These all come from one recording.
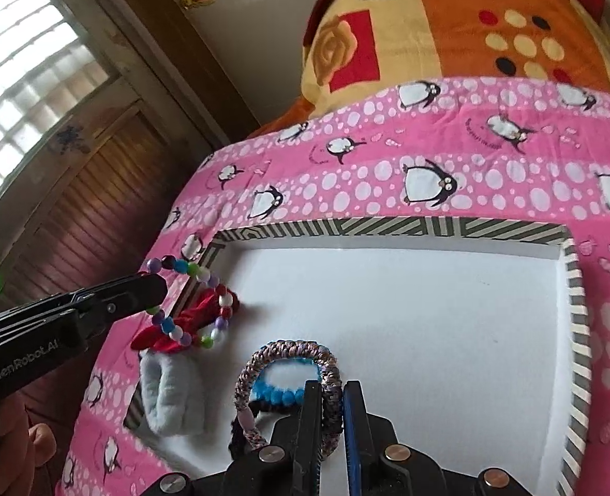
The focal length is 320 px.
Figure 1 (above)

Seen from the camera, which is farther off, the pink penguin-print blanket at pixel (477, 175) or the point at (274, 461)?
The pink penguin-print blanket at pixel (477, 175)
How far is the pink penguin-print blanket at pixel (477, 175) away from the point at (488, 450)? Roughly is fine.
232 mm
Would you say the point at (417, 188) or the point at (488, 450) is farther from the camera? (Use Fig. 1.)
The point at (417, 188)
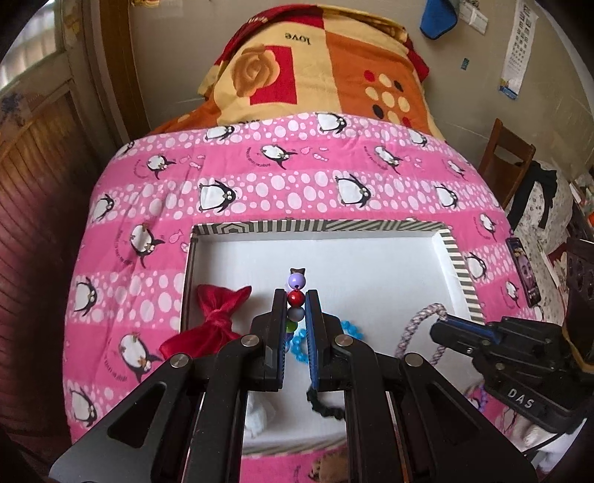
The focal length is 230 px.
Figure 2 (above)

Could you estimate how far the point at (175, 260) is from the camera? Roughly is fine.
245 mm
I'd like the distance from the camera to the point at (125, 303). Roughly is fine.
204 mm
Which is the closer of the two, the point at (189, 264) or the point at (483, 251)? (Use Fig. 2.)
The point at (189, 264)
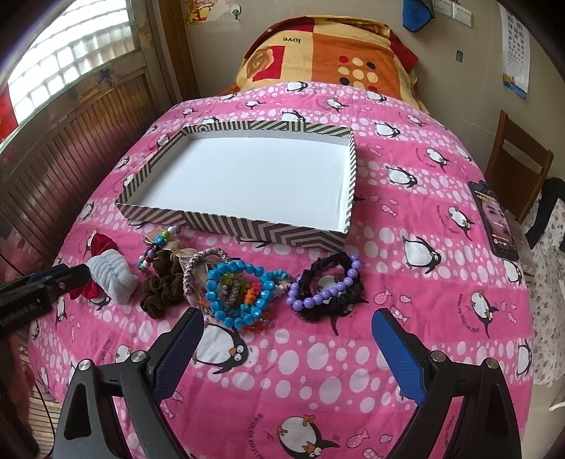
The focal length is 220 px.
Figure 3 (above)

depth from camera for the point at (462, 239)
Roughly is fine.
228 mm
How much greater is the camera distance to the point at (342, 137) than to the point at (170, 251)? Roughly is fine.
117 mm
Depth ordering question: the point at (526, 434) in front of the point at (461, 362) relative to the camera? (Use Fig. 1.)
Yes
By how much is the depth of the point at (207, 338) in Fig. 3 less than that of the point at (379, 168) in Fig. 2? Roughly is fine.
159 mm
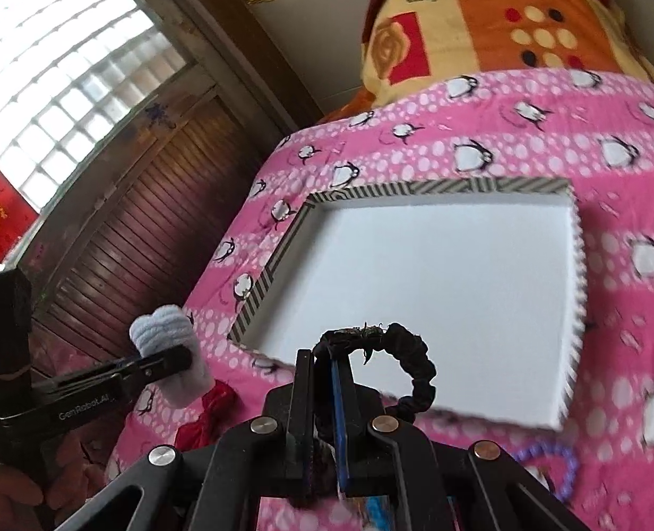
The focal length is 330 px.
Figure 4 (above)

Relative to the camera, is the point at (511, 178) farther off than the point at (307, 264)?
No
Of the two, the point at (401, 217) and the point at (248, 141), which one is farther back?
The point at (248, 141)
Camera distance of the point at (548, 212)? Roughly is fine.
273 mm
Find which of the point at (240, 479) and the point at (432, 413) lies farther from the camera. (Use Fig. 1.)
The point at (432, 413)
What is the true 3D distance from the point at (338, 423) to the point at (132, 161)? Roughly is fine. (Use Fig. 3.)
564 mm
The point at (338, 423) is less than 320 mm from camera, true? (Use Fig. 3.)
Yes
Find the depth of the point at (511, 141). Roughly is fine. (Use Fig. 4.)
339 mm
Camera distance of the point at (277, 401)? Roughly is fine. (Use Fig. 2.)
179 mm
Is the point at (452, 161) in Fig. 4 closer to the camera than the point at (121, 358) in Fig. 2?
No
